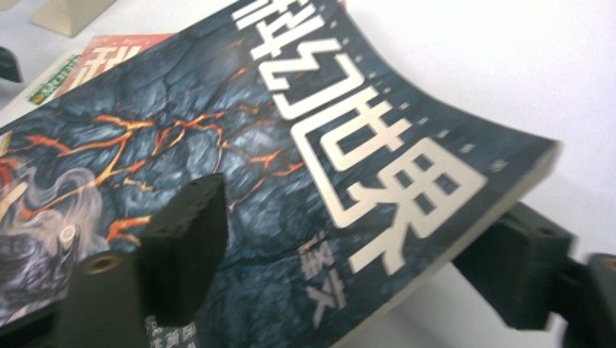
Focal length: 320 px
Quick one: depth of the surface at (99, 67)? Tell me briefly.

About 20.5 cm from the camera.

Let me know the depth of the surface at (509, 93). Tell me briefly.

It's 16.5 cm away.

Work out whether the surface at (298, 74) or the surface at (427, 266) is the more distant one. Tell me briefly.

The surface at (298, 74), by depth.

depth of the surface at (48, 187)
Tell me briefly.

15.2 cm, roughly.

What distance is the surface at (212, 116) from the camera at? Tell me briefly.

It's about 15.4 cm away.

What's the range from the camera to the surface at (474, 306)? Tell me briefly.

The depth is 12.2 cm.

